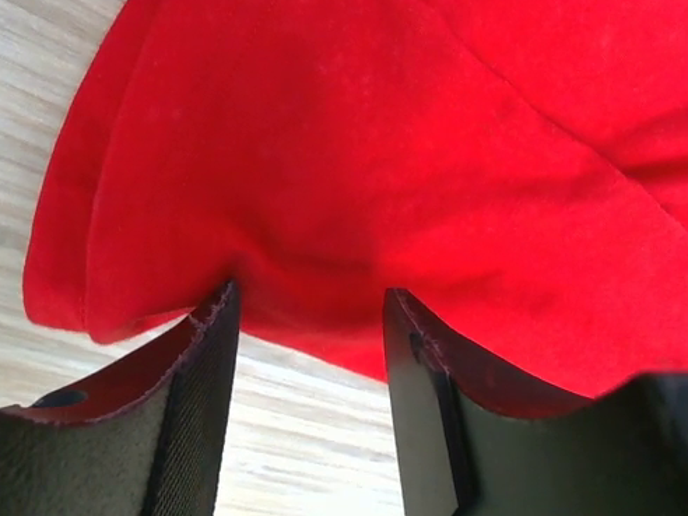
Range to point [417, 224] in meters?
Approximately 0.162 m
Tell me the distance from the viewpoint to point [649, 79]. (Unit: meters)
Approximately 0.166 m
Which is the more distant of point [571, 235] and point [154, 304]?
Point [571, 235]
